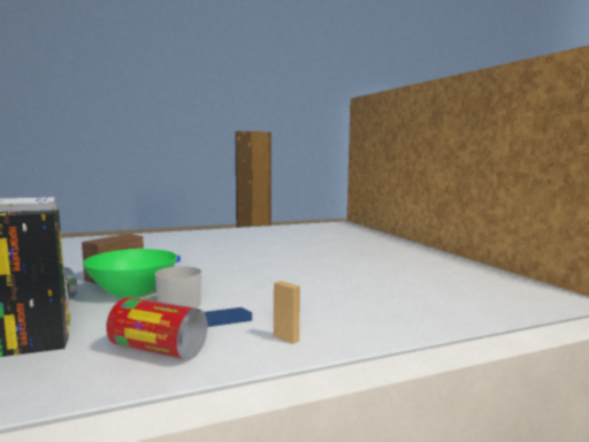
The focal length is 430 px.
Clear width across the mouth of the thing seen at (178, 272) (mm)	77
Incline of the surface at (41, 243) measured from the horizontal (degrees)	90
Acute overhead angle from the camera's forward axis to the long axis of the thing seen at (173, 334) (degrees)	69
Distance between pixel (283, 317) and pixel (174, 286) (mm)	211
